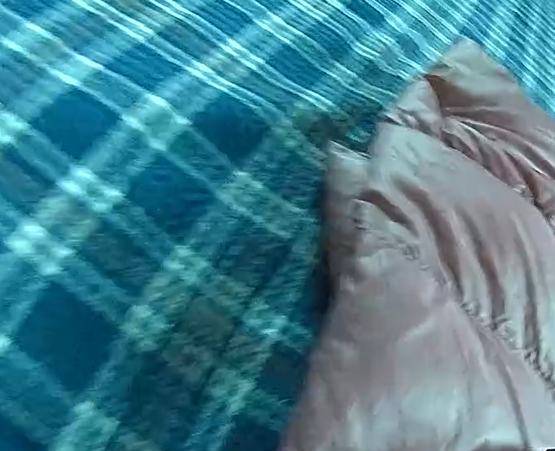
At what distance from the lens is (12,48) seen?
0.16 m

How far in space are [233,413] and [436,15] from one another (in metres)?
0.31

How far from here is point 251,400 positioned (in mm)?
129

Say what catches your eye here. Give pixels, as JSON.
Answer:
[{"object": "pink quilted jacket", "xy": [478, 338]}]

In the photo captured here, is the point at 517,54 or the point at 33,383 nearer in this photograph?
the point at 33,383

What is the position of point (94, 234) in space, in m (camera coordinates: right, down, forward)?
(-0.051, 0.000, 0.136)

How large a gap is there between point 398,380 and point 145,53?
0.488 ft

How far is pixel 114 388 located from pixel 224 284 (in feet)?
0.14

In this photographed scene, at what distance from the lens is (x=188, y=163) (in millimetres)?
163

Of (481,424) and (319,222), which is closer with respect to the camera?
(481,424)

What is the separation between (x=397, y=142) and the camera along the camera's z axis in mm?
170

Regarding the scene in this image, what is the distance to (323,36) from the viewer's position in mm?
242

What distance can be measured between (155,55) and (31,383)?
12.6 cm

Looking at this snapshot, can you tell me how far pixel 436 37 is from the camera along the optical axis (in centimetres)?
30.6

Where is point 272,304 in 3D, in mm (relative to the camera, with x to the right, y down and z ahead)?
(-2, 23, 148)

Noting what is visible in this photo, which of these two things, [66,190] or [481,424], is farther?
[66,190]

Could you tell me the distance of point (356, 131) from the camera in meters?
0.21

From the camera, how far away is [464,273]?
0.14m
